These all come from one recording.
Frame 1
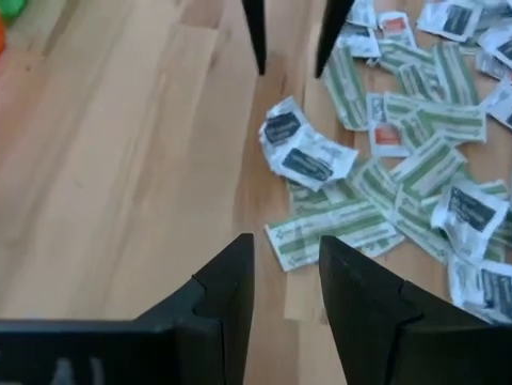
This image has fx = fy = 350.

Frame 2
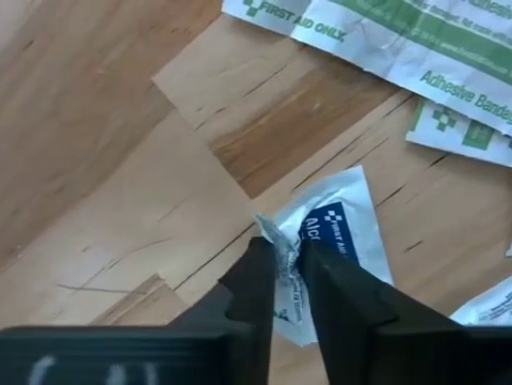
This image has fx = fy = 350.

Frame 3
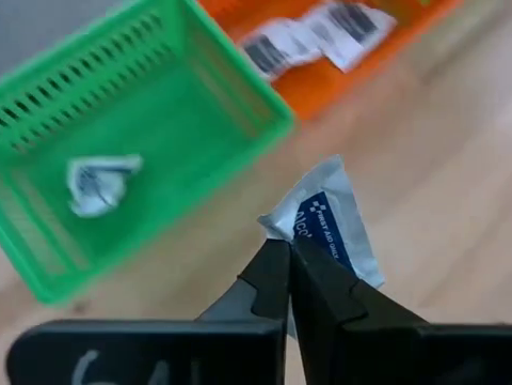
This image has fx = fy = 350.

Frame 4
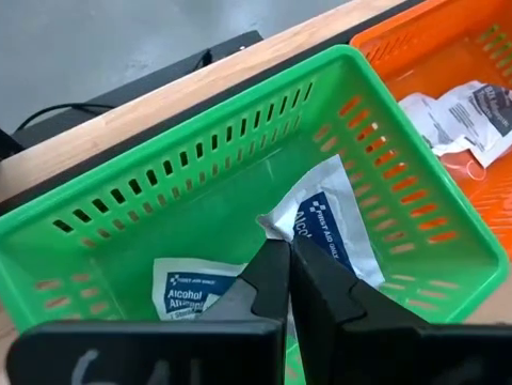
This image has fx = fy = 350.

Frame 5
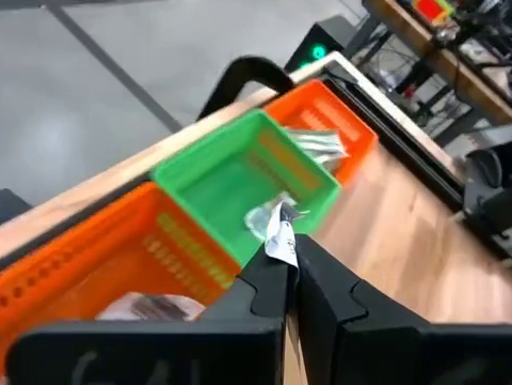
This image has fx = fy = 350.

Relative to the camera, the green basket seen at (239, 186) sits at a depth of thirty-four centimetres.
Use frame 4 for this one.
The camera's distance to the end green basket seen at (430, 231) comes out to fifteen centimetres.
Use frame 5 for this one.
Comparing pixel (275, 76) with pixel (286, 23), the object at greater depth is pixel (286, 23).
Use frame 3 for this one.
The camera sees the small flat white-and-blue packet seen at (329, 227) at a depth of ten centimetres.
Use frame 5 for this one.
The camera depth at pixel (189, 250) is twenty-four centimetres.
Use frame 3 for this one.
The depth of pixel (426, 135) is twenty-five centimetres.
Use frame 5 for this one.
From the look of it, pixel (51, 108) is one hundred thirty-one centimetres from the camera.
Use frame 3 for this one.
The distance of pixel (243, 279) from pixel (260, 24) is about twenty-three centimetres.
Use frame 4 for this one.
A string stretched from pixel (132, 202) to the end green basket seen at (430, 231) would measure thirteen centimetres.
